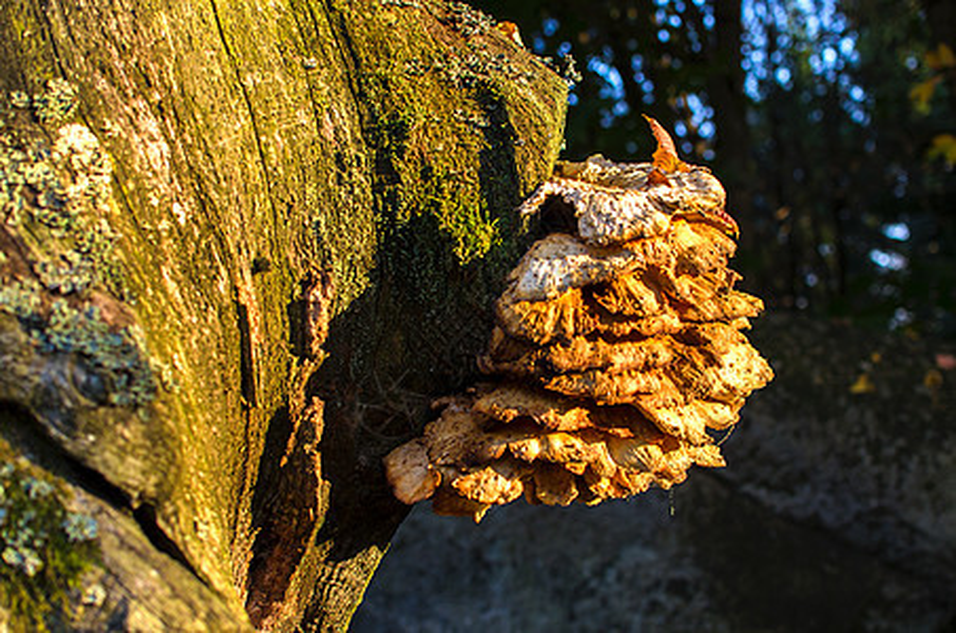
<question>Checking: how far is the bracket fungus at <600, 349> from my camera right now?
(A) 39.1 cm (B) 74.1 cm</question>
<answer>B</answer>
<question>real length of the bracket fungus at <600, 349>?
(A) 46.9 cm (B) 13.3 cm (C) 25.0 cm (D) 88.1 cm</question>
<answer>C</answer>
